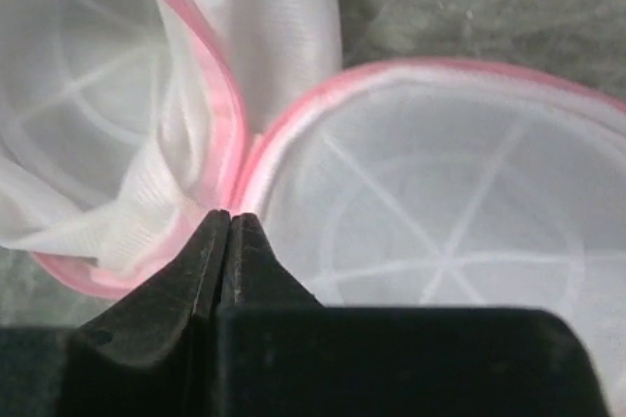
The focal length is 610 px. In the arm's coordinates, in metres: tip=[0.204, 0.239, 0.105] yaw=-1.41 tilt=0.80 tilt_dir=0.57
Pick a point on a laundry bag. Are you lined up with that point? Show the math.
Laundry bag: at (104, 3)
Spot straight below the gripper: (314, 176)
Gap right in the image ≈ -0.093 m
Gap up in the image ≈ 0.062 m
Image right, in the arm's axes = (cos(yaw), sin(yaw)) = (cos(-1.41), sin(-1.41)) = (0.160, -0.987)
Image up, in the arm's axes = (-sin(yaw), cos(yaw)) = (0.987, 0.160)
Move = gap right × image right + gap up × image up = -0.093 × (0.160, -0.987) + 0.062 × (0.987, 0.160) = (0.046, 0.102) m
New position = tip + move = (0.204, 0.239) + (0.046, 0.102) = (0.250, 0.341) m
Length of the move = √(0.046² + 0.102²) = 0.112 m
Lined up (within 0.02 m)? 0.112 ≥ 0.02, so no
